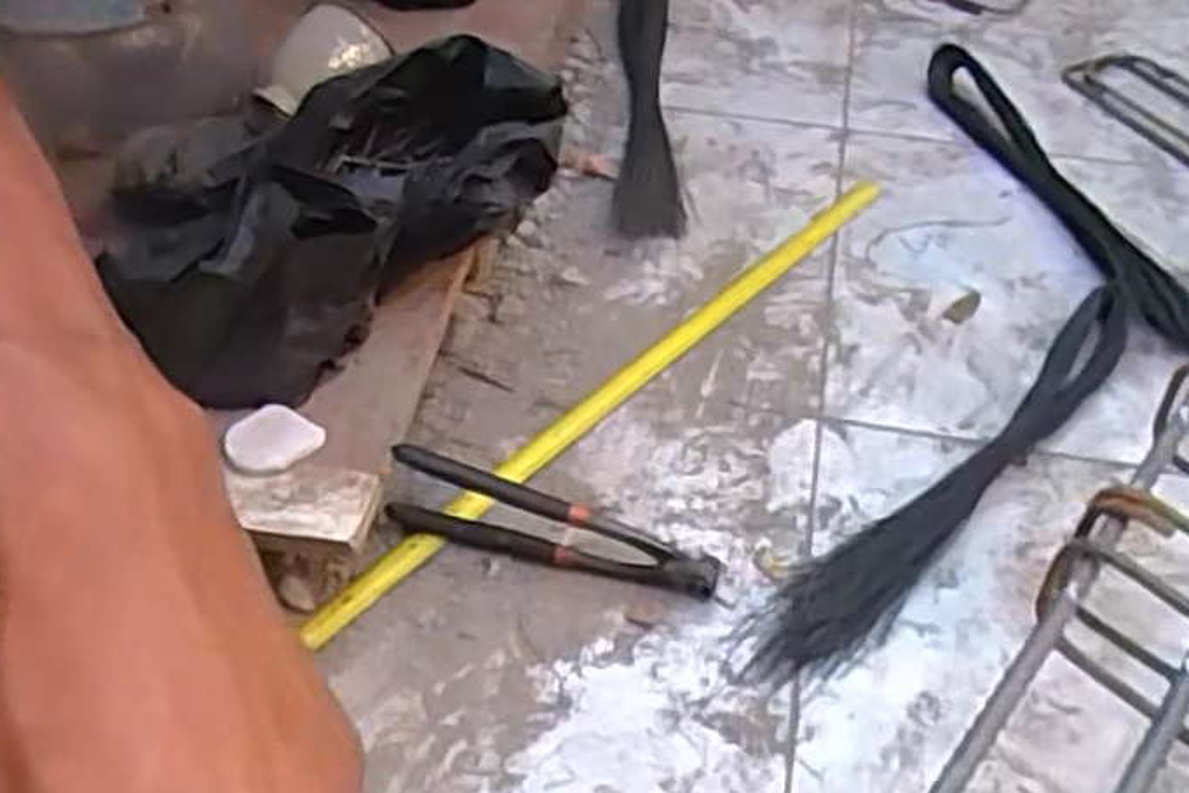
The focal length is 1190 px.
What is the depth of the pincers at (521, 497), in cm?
80.8
